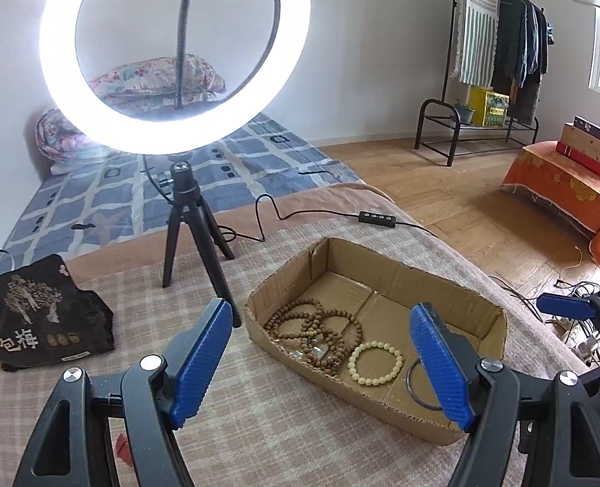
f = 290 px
Is the spot at (425,149) or is the spot at (267,472) the farther one from the camera?
Options: the spot at (267,472) | the spot at (425,149)
Answer: the spot at (425,149)
Which object, the spot at (238,468) or the spot at (511,284), has more distance to the camera?
Options: the spot at (511,284) | the spot at (238,468)
Answer: the spot at (511,284)
Depth reading at the spot at (404,109)?
Options: 1.21 m | 1.93 m | 3.07 m
Answer: 1.93 m
What distance separates the spot at (331,131) from the spot at (267,472)?
Options: 1.16 m | 1.88 m
Answer: 1.88 m
